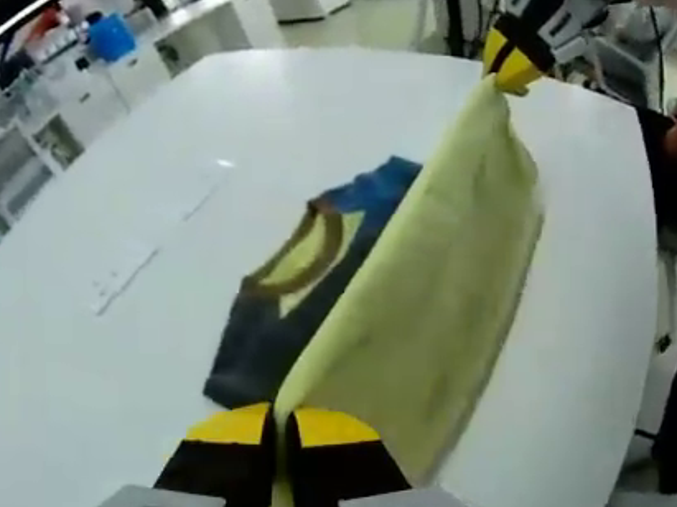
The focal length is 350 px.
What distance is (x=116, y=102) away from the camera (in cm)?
173.1

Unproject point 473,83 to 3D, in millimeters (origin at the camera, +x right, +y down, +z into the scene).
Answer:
(245, -291, 526)

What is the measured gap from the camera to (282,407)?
0.385ft

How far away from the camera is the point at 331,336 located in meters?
0.132

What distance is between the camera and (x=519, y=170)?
26.4cm

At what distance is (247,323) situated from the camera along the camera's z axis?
32.2 cm

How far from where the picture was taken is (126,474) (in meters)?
0.242

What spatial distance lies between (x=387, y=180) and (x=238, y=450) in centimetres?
36.1

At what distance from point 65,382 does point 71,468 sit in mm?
119

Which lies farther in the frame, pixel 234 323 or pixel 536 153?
pixel 536 153

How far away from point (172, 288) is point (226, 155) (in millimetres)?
252

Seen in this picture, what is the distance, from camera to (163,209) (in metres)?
0.479

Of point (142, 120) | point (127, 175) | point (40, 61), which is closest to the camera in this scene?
point (127, 175)

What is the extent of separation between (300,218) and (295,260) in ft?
0.215

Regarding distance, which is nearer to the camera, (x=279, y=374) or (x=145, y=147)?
(x=279, y=374)

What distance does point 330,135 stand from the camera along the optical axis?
498 mm

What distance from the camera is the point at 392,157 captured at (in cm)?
42.5

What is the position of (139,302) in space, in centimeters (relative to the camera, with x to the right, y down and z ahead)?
(-24.1, 6.0, 37.5)

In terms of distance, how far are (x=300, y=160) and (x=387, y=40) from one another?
2761 mm

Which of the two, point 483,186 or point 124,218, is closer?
point 483,186

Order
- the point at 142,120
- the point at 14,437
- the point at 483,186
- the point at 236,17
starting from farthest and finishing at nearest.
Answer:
the point at 236,17, the point at 142,120, the point at 14,437, the point at 483,186

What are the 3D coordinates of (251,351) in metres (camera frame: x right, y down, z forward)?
(-0.078, 0.089, 0.302)

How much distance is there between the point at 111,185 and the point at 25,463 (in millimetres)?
536
